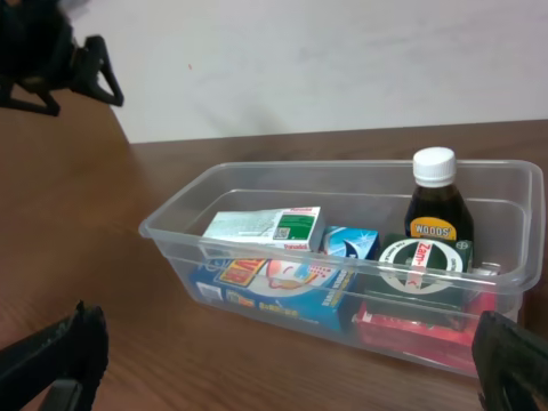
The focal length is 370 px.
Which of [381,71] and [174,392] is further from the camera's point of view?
[381,71]

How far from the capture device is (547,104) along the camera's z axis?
0.481 meters

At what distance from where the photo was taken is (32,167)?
90.3 centimetres

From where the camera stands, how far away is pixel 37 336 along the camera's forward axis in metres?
0.077

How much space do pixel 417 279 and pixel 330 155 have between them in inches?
16.05

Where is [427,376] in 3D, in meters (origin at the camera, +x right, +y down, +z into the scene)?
(0.105, 0.117, 0.248)

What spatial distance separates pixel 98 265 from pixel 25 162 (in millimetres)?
538

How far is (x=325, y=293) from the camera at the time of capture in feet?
0.871

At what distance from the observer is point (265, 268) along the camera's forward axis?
28.7 cm

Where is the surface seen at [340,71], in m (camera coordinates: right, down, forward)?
(0.113, -0.226, 0.618)

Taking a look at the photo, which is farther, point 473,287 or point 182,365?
point 182,365

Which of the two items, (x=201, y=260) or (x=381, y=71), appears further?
(x=381, y=71)

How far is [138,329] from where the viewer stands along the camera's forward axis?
38.1cm

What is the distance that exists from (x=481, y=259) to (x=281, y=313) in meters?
0.181

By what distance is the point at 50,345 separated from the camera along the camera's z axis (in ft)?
0.251

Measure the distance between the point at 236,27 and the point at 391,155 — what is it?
380 millimetres

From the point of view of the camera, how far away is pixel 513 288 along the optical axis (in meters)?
0.178

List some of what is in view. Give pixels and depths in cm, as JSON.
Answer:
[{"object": "white cap", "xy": [434, 168], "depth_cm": 26.6}, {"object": "pale wall", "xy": [386, 57], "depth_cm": 56.6}]
